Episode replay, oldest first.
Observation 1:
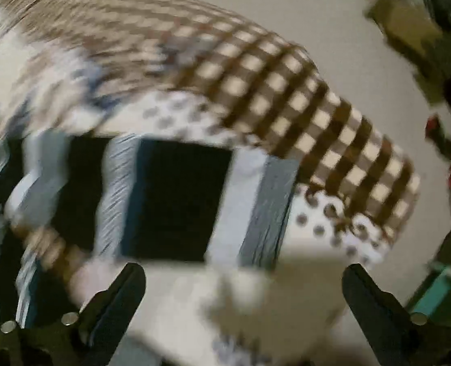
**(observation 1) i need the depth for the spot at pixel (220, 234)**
Around 152 millimeters.

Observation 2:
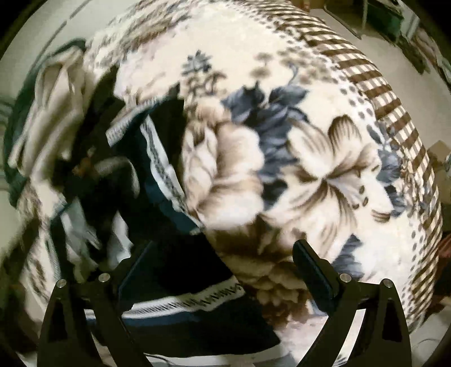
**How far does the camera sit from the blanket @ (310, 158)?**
Around 159 millimeters.

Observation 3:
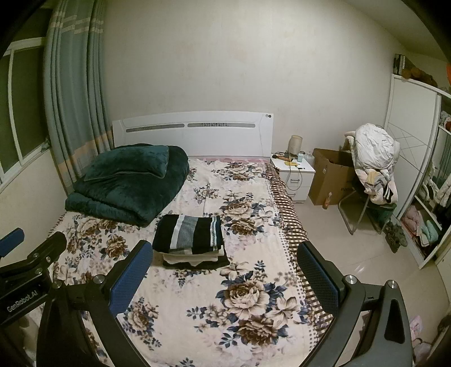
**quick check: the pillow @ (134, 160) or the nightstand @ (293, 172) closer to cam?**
The pillow.

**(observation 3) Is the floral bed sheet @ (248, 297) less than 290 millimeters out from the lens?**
No.

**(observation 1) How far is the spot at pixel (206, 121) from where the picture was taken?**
Around 166 millimeters.

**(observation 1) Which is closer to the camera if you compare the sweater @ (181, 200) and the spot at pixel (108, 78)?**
The sweater @ (181, 200).

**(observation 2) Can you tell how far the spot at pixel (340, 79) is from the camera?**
Around 153 millimeters.

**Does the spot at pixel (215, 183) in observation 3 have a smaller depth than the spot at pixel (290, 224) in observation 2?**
No.

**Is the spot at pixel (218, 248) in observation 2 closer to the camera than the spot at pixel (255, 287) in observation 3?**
Yes.

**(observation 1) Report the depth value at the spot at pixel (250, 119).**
Around 161 millimeters.

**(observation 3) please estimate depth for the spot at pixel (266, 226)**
Around 945 millimeters.

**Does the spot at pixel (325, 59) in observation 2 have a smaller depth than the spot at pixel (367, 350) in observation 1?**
No.

